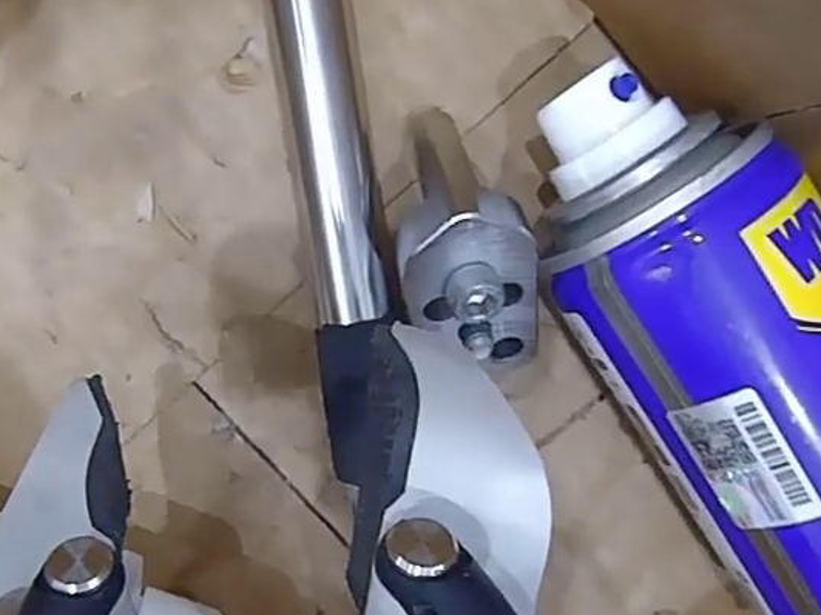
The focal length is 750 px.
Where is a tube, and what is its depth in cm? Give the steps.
Pixel: (309, 40)
Edge pixels: (269, 39), (347, 27)
Apparent span = sqrt((347 - 269)**2 + (39 - 27)**2) = 79 px
Actual span ~ 1.5 cm
Distance from the camera = focal length * actual span / apparent span = 750 * 1.5 / 79 = 14.2 cm
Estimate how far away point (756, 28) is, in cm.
10.3
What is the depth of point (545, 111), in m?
0.13
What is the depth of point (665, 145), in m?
0.12
